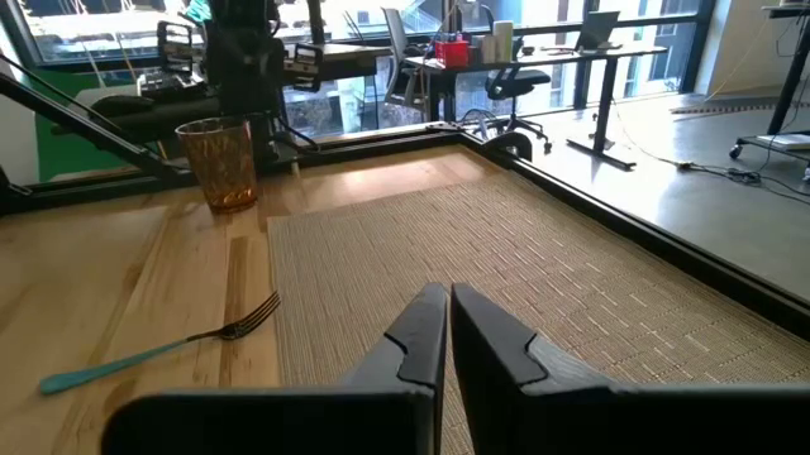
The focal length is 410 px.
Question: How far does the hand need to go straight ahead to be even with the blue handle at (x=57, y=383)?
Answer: ~0.140 metres.

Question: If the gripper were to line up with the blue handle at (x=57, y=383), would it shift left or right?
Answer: Left.

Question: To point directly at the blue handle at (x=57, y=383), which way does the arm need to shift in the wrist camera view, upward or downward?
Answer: Down.

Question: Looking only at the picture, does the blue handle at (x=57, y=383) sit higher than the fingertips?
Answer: No.

